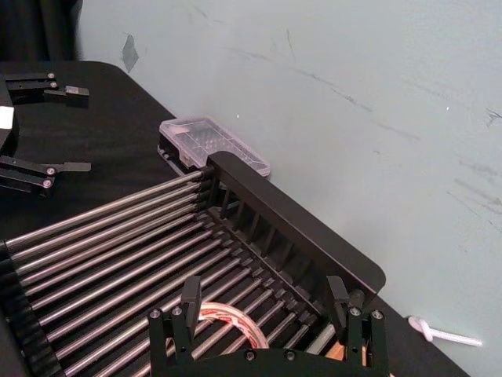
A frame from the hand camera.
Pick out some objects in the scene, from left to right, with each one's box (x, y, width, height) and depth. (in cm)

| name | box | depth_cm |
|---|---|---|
| black metal roller rack | [0, 152, 385, 224] | 27.2 |
| clear plastic box | [159, 117, 112, 60] | 43.8 |
| orange object | [326, 342, 69, 35] | 24.9 |
| white plastic hook | [408, 317, 74, 30] | 33.1 |

